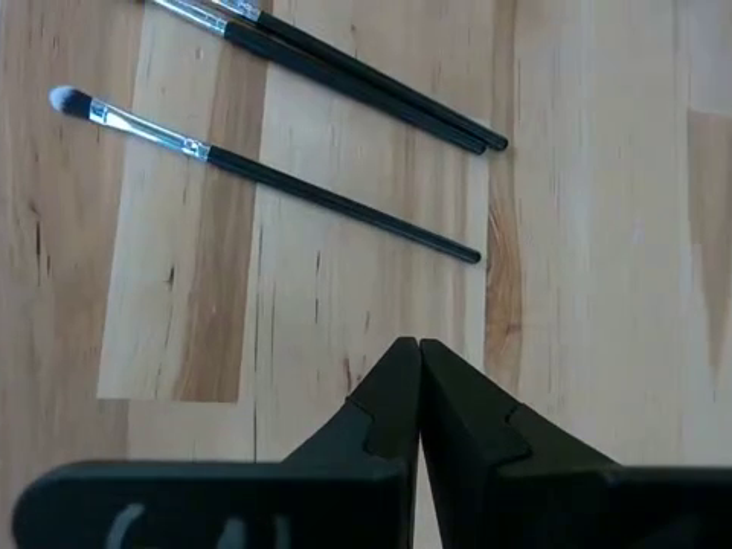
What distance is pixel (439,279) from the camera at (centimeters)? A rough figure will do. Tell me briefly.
About 18 centimetres from the camera.

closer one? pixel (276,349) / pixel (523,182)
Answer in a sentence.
Pixel (276,349) is in front.

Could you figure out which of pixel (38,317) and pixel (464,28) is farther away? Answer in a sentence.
Pixel (464,28) is the farther one.

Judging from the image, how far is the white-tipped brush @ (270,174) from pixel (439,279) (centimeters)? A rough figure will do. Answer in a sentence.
They're about 7 centimetres apart.

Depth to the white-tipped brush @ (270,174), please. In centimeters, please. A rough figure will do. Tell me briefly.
17 centimetres, roughly.

